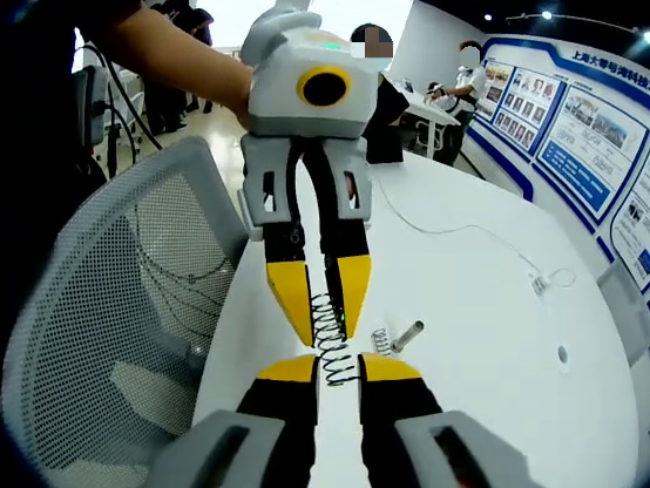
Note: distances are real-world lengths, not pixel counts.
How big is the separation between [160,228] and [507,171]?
3459mm

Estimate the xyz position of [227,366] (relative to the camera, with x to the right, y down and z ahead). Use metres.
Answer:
(-0.102, 0.126, 0.219)

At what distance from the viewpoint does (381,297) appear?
322 millimetres

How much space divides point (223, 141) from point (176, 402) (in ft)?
8.22

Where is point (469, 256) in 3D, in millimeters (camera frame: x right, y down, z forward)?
(283, 26, 427)

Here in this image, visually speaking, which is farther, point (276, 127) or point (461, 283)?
point (461, 283)

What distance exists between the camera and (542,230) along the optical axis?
25.04 inches

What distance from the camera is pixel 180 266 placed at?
0.26 metres

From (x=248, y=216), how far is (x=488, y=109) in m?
4.24

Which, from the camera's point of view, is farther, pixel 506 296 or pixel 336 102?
pixel 506 296

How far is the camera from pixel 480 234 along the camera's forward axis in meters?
0.50

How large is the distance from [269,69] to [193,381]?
1.080ft

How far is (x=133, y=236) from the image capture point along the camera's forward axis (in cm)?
19.5

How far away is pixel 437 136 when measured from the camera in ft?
6.94

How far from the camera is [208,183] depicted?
28.2 cm

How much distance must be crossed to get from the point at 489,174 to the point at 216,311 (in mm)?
3692

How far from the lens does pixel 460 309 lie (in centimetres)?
33.1

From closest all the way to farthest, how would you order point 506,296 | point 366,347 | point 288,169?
point 288,169, point 366,347, point 506,296

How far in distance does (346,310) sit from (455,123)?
2314mm

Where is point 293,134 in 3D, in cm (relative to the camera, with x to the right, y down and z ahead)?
(-2.0, -6.9, 14.5)

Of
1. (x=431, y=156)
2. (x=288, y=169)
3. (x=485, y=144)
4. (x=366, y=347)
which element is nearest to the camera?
(x=288, y=169)

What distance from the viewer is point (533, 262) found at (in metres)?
0.47

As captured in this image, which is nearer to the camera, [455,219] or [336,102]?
[336,102]
